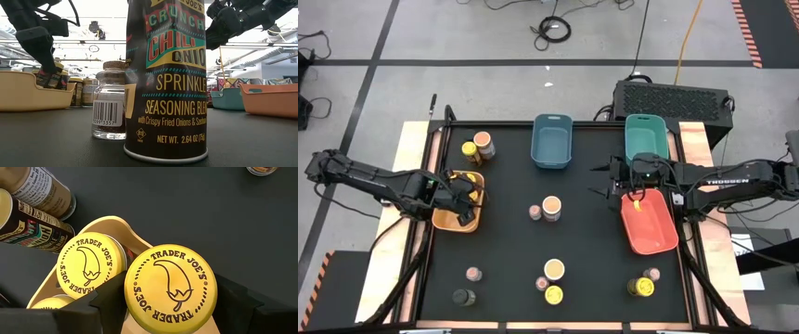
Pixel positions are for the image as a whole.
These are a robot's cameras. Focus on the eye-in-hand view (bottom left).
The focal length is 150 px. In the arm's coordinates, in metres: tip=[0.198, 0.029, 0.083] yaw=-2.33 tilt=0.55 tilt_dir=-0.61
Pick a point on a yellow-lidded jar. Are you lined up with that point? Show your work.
Yellow-lidded jar: pixel (170, 288)
Going straight down, the gripper lands at: (164, 278)
Error right in the image: about 0.004 m
Error up in the image: about -0.006 m
Image right, in the arm's axes = (cos(yaw), sin(yaw)) = (cos(-2.33), sin(-2.33)) = (-0.688, -0.725)
Image up, in the arm's axes = (-sin(yaw), cos(yaw)) = (0.725, -0.688)
Move = error right * image right + error up * image up = 0.004 * (-0.688, -0.725) + (-0.006) * (0.725, -0.688) = (-0.007, 0.001) m
Goal = tip + move = (0.198, 0.029) + (-0.007, 0.001) = (0.191, 0.030) m
Length of the move = sqrt((-0.007)^2 + 0.001^2) = 0.007 m
Lined up (within 0.02 m)? 0.007 < 0.02, so yes
